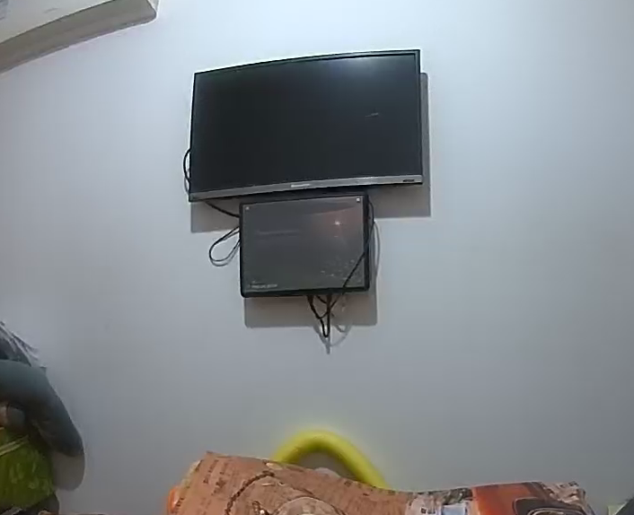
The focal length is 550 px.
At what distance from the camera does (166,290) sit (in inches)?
70.98

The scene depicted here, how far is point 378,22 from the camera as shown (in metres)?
1.746

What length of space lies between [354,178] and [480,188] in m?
0.384

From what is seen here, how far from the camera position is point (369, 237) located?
162.6 centimetres

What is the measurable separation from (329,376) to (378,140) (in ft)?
2.402

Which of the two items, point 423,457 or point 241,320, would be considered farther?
point 241,320

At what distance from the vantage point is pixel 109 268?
1849 mm

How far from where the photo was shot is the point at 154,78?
1.876 metres

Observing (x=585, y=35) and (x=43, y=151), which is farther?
(x=43, y=151)

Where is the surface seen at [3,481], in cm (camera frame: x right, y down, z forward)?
(-107.8, 64.1, 152.0)

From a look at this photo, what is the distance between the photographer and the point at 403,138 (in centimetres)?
163.1

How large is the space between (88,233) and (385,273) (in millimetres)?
1057

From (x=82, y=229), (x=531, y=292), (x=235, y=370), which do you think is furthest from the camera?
(x=82, y=229)

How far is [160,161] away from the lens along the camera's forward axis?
6.044 ft

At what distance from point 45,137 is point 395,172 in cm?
134.8

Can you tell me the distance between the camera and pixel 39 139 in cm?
195.3

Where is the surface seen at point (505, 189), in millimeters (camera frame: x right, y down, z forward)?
(561, -222, 1630)

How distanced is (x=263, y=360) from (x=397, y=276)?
49.0 centimetres

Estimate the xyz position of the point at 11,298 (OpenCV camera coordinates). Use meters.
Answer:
(-1.193, 0.084, 1.923)

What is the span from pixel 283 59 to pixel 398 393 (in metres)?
1.124

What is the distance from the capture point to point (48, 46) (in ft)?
6.515

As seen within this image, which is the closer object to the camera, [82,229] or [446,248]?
[446,248]

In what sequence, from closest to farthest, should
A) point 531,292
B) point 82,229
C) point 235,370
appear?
point 531,292, point 235,370, point 82,229
